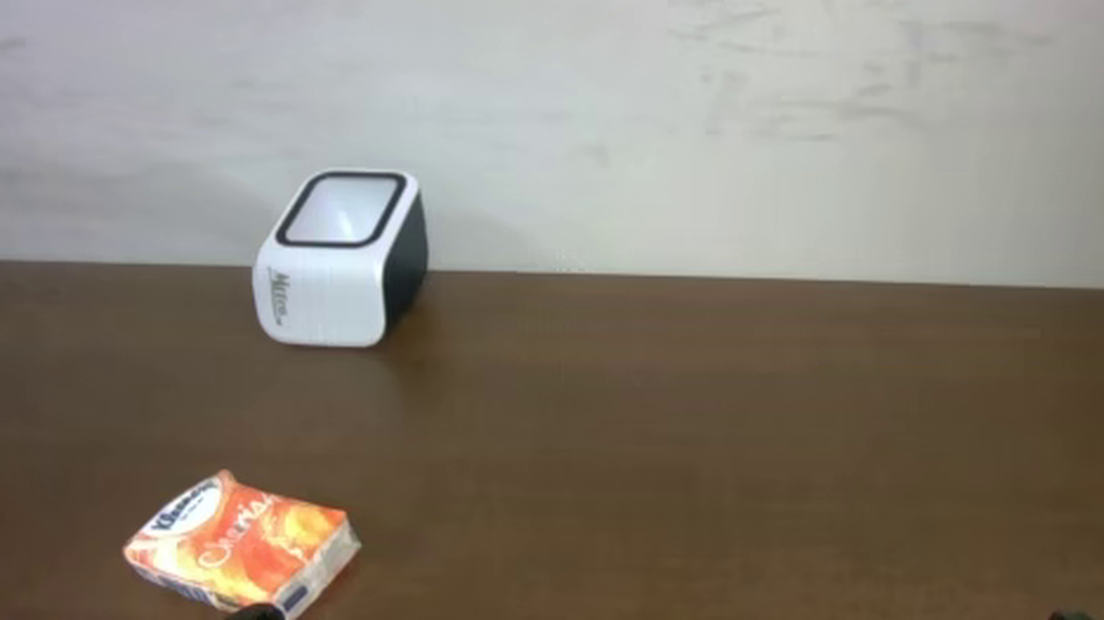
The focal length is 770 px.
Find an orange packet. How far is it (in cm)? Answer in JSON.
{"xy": [239, 545], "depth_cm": 31.0}
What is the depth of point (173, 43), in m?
0.566
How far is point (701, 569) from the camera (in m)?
0.343
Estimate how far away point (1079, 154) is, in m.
0.568
